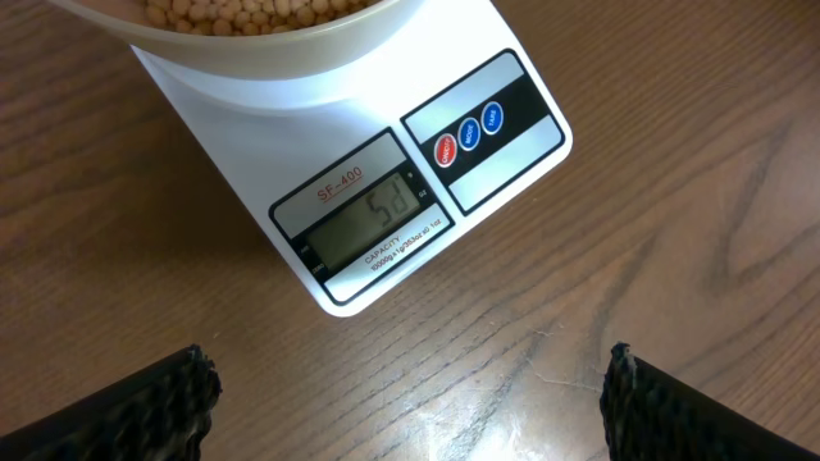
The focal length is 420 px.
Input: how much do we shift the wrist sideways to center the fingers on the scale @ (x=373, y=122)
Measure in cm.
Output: Looks like 1.8 cm left.
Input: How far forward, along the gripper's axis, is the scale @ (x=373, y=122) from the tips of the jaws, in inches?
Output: 4.9 in ahead.
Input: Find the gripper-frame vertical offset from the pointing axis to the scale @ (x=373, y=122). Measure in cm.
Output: You'd move 3.3 cm up.
